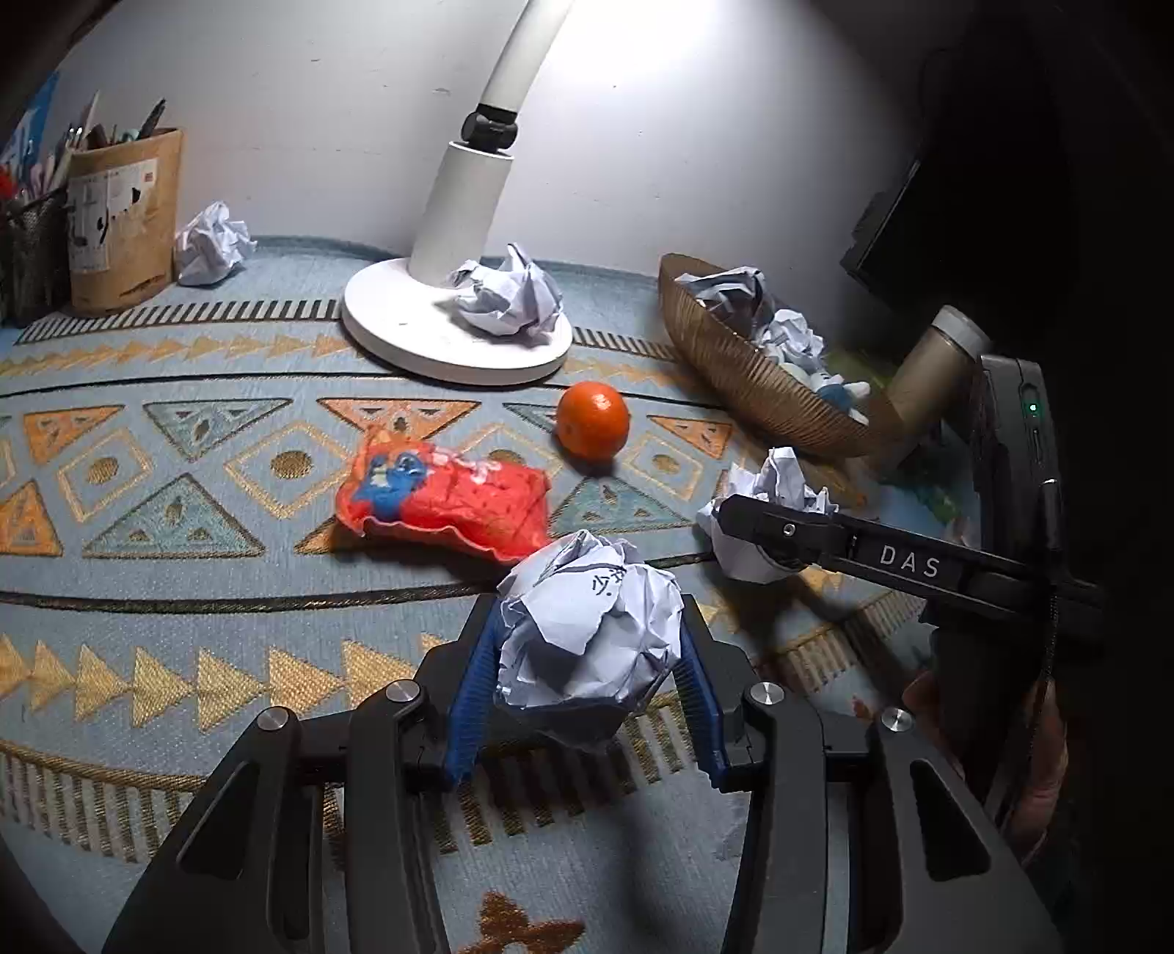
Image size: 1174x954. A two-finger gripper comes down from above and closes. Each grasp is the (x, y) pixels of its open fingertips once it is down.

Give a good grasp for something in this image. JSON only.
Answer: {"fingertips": [[515, 424], [635, 437]]}

